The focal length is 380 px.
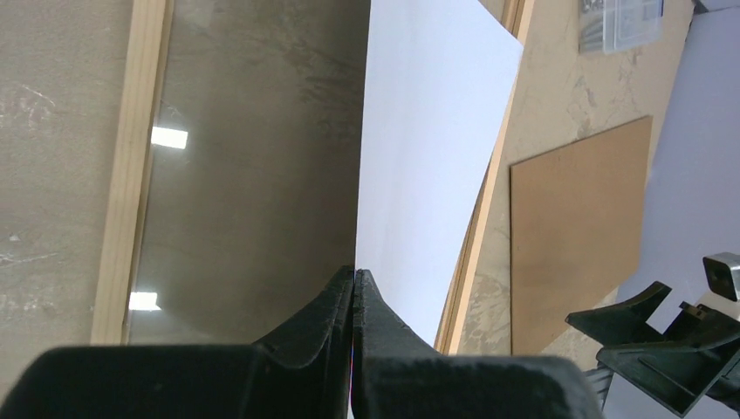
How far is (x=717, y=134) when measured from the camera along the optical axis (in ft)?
2.25

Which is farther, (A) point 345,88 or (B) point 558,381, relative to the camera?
(A) point 345,88

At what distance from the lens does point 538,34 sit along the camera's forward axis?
0.43m

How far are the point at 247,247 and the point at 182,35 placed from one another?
5.72 inches

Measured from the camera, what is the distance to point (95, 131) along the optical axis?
213 millimetres

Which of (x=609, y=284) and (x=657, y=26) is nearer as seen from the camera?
(x=657, y=26)

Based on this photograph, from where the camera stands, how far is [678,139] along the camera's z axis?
0.73m

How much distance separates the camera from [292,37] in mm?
268

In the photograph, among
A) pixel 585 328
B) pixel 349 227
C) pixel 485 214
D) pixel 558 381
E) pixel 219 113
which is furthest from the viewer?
pixel 585 328

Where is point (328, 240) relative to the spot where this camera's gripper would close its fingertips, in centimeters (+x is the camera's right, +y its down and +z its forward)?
(-3.2, -0.1, 16.9)

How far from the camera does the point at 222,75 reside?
245 mm

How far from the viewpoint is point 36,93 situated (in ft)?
0.64

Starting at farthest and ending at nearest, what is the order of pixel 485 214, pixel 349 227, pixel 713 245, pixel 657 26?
1. pixel 713 245
2. pixel 657 26
3. pixel 485 214
4. pixel 349 227

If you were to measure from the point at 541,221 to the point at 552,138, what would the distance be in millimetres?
110

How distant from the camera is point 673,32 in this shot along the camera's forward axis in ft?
2.11

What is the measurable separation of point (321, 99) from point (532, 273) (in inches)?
15.03

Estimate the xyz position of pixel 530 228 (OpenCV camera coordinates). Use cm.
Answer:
(20.1, 2.0, 48.8)

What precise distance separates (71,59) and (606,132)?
2.083 feet

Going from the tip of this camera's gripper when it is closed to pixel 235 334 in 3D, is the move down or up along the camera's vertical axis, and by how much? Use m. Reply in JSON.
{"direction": "down", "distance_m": 0.068}

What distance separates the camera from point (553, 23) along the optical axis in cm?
44.2

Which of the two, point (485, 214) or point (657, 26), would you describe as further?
point (657, 26)

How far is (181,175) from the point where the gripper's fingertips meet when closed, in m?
0.16

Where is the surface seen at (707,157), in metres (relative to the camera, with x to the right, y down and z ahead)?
(0.620, -0.104, 0.693)

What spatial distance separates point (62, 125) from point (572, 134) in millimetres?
546

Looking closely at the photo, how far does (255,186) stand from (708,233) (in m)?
0.81

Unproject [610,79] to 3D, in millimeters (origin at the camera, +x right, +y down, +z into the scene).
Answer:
(345, -196, 545)

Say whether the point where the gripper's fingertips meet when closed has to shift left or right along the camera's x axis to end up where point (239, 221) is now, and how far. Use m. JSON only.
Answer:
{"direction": "left", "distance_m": 0.090}
